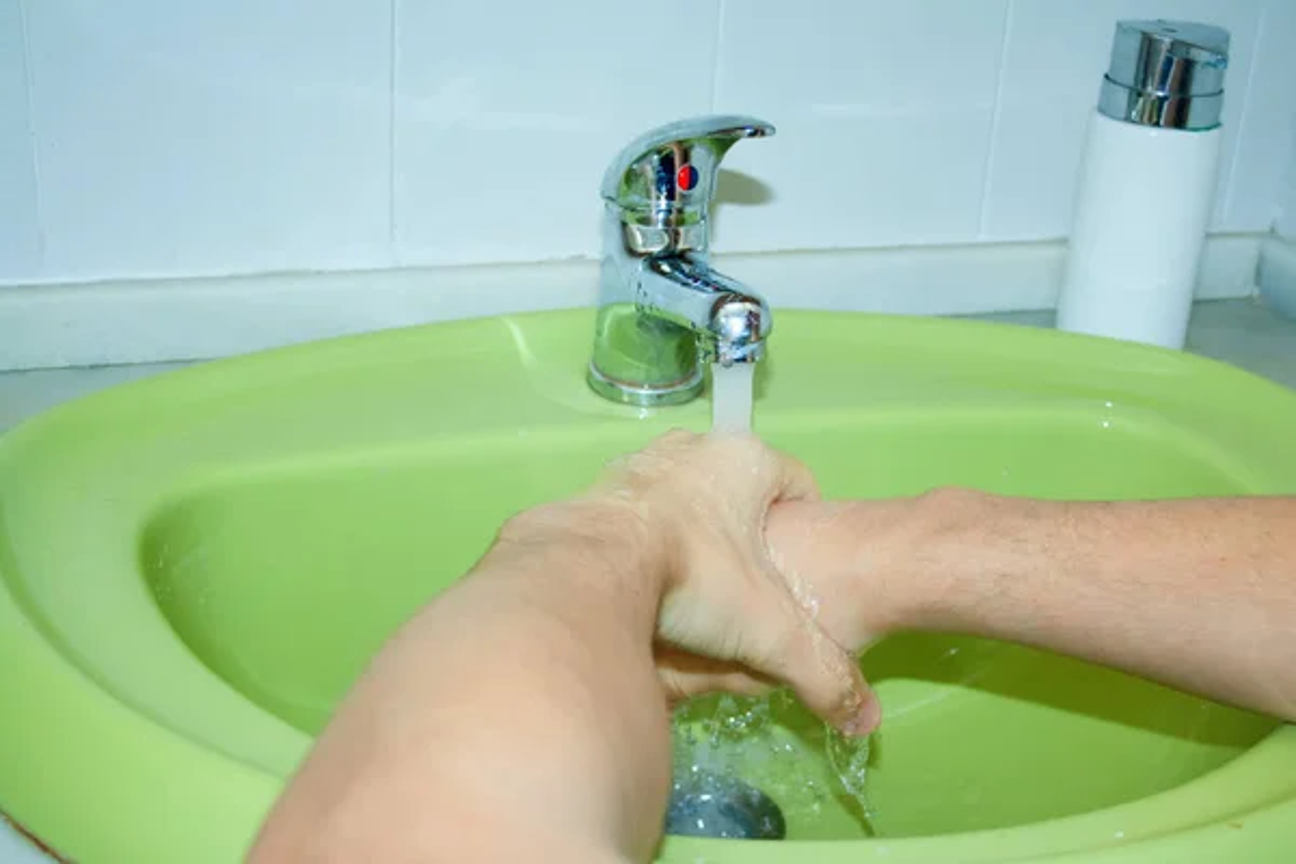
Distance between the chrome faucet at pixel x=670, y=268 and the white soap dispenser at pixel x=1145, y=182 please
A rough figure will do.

0.3 m

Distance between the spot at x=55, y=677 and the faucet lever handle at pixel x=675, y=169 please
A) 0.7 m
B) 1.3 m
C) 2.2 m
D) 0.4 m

D

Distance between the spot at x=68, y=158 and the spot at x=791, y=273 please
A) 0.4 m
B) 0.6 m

A

